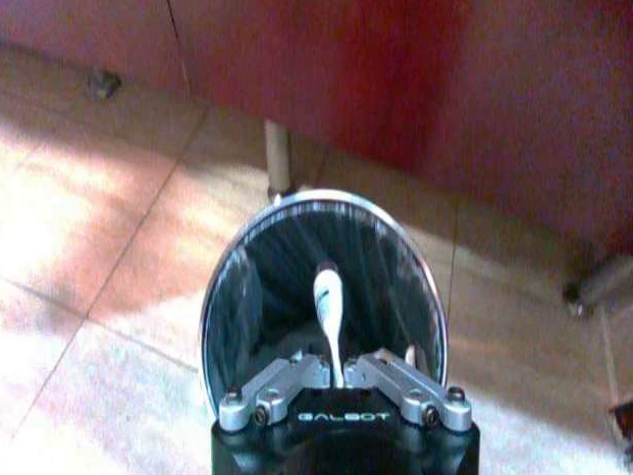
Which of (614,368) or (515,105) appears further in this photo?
(614,368)

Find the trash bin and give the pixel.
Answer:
[220,297]

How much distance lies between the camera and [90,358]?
500 mm

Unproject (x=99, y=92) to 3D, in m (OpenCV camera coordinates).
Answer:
(-0.471, -0.236, 0.717)

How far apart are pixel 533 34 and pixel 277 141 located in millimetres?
360

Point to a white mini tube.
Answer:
[328,308]

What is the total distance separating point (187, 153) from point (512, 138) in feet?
1.861

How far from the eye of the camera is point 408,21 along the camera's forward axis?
34.0 cm

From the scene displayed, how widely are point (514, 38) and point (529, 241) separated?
40.7 cm

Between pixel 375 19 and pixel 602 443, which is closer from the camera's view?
pixel 375 19

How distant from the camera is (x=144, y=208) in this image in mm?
614

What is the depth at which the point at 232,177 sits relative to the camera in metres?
0.652

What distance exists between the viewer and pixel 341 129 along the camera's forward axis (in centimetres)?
44.8

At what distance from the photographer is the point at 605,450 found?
19.29 inches

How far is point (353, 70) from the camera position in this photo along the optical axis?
15.38 inches

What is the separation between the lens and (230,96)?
0.475 metres

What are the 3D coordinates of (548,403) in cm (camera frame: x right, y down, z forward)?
(36.1, 19.3, 51.2)

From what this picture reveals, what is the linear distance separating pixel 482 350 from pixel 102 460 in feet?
1.896

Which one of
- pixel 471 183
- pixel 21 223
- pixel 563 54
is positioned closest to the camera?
pixel 563 54
